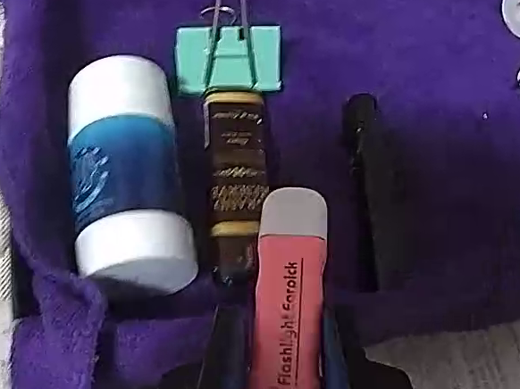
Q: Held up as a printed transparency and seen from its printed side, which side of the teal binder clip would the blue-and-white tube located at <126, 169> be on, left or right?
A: left
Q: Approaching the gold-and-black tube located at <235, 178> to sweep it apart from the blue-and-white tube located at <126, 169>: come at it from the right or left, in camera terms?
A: left
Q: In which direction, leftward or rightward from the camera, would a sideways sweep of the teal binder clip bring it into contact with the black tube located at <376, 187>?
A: rightward
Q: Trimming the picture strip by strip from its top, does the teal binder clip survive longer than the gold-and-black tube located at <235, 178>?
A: no
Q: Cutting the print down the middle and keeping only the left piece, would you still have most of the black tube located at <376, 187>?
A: no
